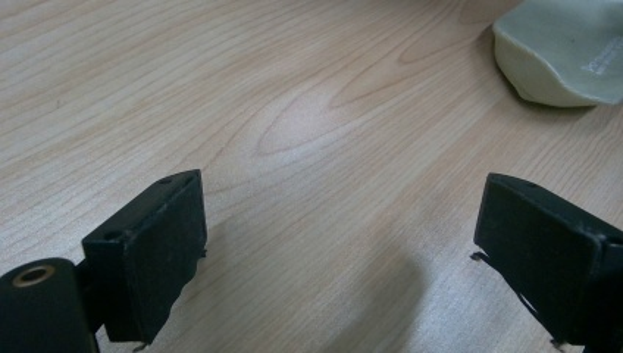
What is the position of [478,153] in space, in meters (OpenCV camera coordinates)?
(0.073, -0.010, 0.140)

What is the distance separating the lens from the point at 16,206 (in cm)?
10.0

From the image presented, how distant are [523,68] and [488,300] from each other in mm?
108

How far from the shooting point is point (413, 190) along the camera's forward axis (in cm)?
12.6

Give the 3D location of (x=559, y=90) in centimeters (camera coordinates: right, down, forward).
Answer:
(10.9, -3.8, 13.9)

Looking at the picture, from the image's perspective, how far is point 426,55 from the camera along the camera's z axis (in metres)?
0.166

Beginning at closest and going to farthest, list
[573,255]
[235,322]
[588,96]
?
[573,255] < [235,322] < [588,96]

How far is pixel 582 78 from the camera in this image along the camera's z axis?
17.4cm

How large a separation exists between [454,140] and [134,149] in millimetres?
131

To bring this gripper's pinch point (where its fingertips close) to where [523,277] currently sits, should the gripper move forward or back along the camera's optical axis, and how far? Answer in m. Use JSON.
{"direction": "back", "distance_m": 0.037}

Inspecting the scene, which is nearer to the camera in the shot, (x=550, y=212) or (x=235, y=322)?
(x=550, y=212)

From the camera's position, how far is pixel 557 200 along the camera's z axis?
2.90 inches

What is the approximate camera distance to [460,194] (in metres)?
0.128

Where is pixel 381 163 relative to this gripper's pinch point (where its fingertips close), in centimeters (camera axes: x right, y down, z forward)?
(1.9, -1.3, 1.6)

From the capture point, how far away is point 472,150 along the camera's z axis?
0.140 meters

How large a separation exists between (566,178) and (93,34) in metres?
0.218

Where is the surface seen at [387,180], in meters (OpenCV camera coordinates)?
(0.030, 0.001, 0.126)

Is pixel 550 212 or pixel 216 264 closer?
pixel 550 212

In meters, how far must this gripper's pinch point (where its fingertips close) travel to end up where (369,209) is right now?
0.014

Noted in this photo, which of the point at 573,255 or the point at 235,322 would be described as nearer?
the point at 573,255

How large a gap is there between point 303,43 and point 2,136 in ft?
0.406

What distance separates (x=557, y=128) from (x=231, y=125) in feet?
0.510

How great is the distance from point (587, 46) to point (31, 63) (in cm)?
28.5

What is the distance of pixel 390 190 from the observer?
12.4cm

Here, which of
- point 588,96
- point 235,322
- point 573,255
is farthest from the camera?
point 588,96

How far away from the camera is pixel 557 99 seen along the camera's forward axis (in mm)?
143

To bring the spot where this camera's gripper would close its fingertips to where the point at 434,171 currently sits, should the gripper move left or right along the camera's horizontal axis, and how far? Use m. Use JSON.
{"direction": "right", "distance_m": 0.041}
